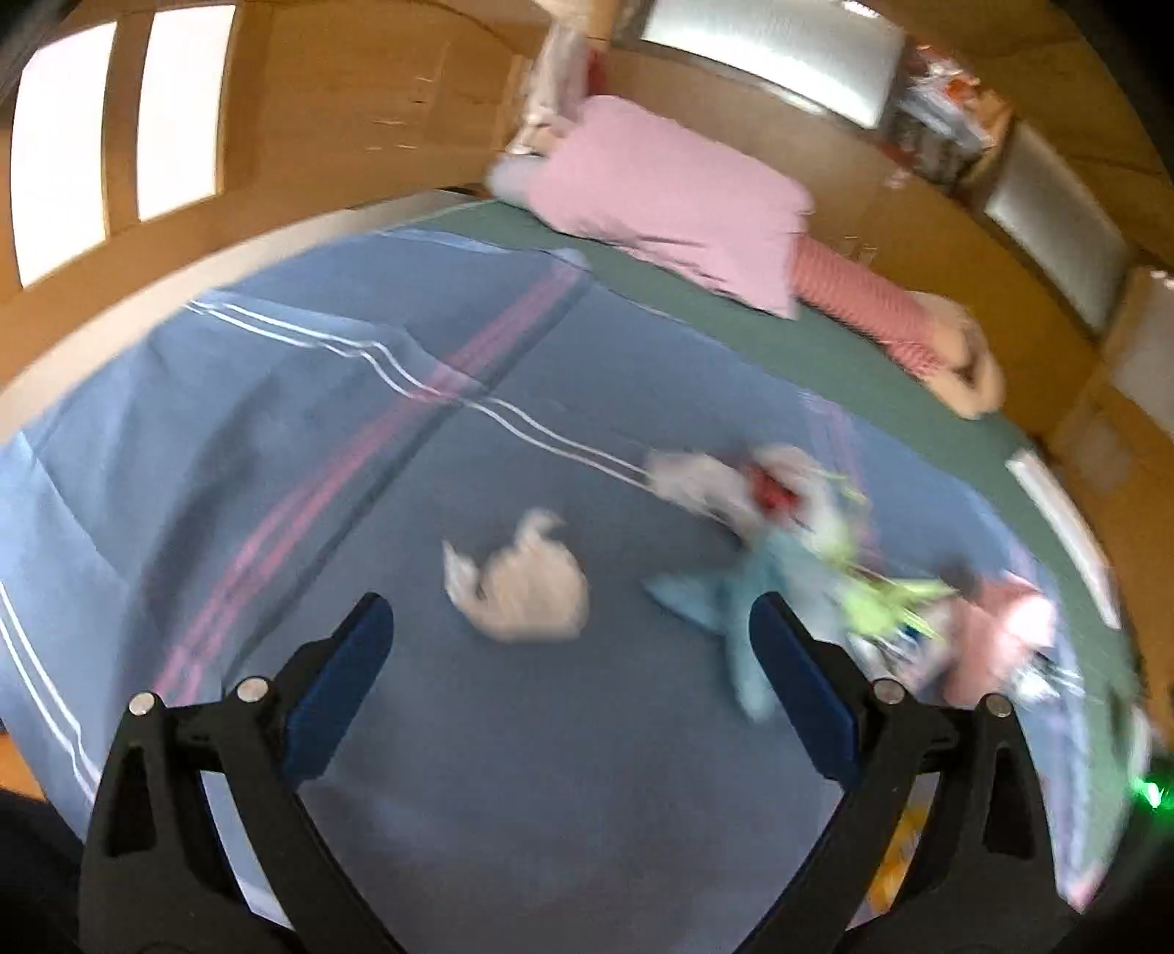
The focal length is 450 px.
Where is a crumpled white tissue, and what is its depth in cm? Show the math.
Pixel: (522, 588)
Opposite edges: (456, 608), (579, 564)
Span in pixels = √((579 - 456)² + (608 - 564)²) = 131 px
Real span ≈ 5.7 cm
Distance from the camera = focal length · real span / span in pixels = 450 · 5.7 / 131 = 19.6 cm
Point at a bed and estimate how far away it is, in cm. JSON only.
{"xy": [243, 470], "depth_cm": 20.5}
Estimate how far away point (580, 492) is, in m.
0.27
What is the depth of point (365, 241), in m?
0.47
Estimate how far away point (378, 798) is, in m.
0.12
